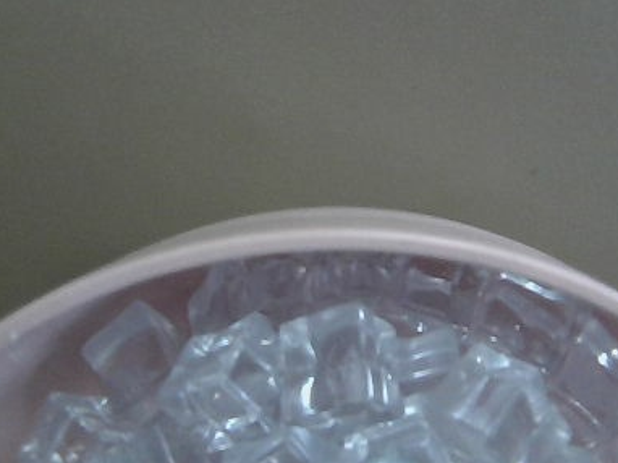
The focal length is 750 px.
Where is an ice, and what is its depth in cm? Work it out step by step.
Location: (133, 352)
Edges: (103, 379), (170, 323)
Size in the image = sqrt((170 - 103)^2 + (379 - 323)^2) = 87 px
Real size ≈ 2.2 cm
Distance = focal length * real size / size in the image = 750 * 2.2 / 87 = 19.0 cm
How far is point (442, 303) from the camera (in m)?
0.173
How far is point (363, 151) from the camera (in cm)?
21.6
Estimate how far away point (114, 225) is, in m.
0.220
